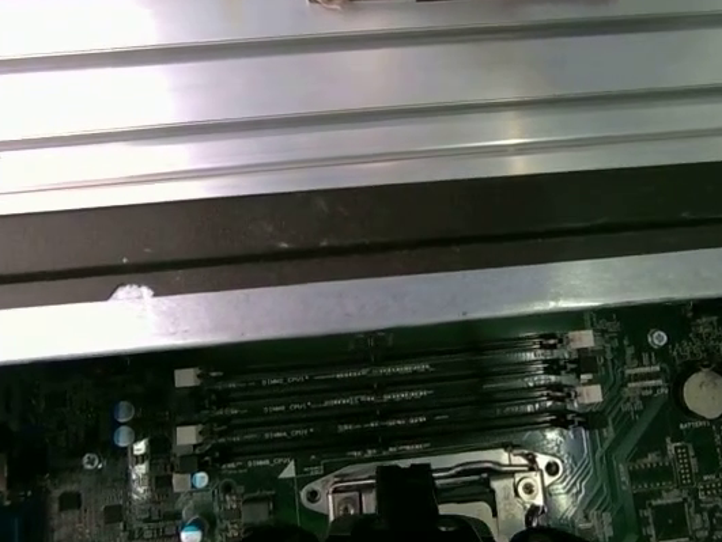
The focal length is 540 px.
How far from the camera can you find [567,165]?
0.258 metres

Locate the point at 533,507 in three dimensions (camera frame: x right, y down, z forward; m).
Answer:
(0.067, 0.091, 0.204)

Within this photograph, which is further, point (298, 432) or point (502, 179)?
point (298, 432)

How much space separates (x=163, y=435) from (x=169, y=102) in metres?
0.152

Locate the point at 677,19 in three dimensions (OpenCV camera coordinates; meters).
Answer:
(0.162, -0.129, 0.271)

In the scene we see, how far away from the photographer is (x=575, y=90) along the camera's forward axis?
0.867ft

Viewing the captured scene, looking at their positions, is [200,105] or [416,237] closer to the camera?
[416,237]

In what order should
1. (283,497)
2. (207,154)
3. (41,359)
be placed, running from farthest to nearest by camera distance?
(207,154) > (283,497) > (41,359)

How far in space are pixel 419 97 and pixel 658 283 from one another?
8.25 inches

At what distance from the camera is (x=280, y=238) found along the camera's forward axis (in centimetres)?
6.8

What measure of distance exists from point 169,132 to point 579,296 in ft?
0.759

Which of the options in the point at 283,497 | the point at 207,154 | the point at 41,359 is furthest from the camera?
the point at 207,154

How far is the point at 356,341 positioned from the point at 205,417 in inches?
2.52

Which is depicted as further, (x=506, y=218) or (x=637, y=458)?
(x=637, y=458)

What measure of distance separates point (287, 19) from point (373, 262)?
0.759 ft

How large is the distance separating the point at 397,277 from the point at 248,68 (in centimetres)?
22.3

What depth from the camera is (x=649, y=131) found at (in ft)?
0.860

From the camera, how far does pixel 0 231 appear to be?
0.067 metres

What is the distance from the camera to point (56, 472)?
0.205m

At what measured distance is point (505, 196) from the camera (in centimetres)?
7.0

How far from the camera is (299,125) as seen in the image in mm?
259

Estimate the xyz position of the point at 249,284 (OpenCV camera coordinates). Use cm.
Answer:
(-1.4, 0.2, 6.8)

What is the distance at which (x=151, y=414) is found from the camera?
210 mm
